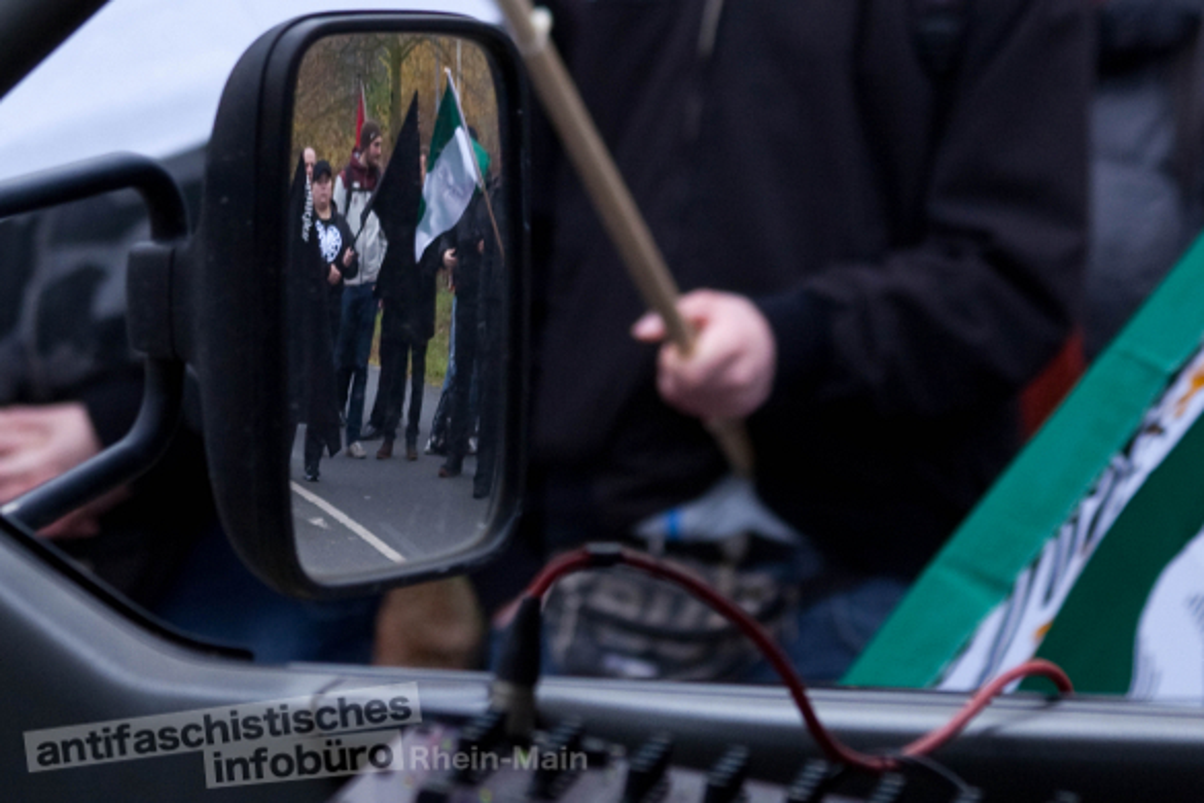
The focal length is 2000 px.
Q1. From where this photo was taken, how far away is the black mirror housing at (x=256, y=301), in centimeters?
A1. ~122.4 cm

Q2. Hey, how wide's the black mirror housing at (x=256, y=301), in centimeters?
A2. ~21.8 cm

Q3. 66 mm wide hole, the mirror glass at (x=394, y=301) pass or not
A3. no

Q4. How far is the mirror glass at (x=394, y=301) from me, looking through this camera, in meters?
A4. ~1.300 m

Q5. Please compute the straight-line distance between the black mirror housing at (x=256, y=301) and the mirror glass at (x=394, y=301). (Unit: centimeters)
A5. ~10.8 cm

